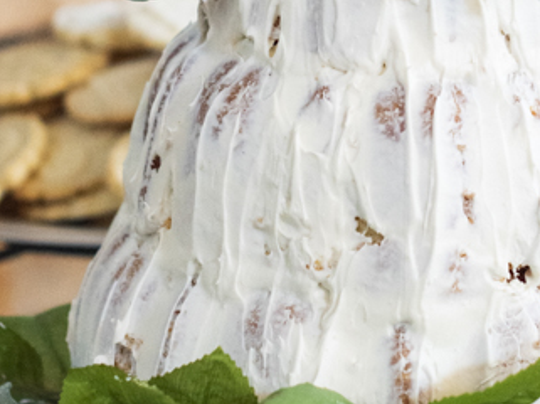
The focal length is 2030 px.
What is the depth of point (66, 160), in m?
1.26
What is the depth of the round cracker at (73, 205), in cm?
124.1
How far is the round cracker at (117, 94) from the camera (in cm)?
128.2
